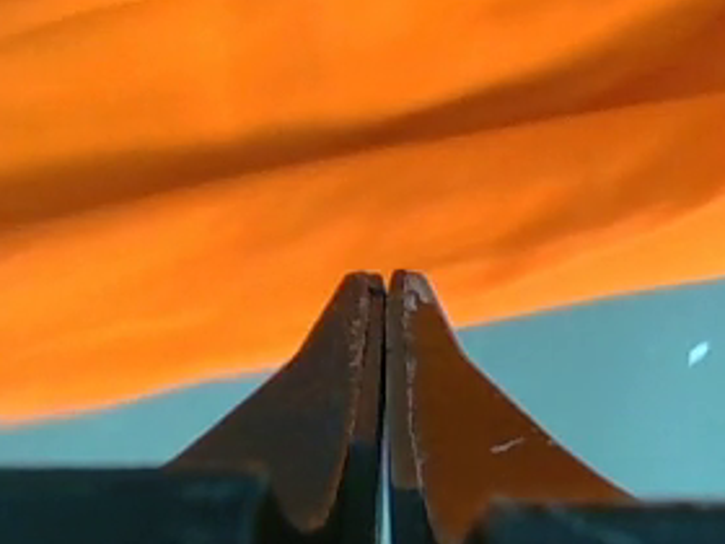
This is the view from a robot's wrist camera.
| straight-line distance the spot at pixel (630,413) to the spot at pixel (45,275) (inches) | 6.4 |
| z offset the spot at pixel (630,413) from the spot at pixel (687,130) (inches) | 2.7 |
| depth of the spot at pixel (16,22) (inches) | 6.0 |
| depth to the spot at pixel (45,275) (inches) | 7.0 |
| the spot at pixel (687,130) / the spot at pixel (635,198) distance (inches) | 0.7 |
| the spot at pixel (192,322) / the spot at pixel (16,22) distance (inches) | 2.5 |
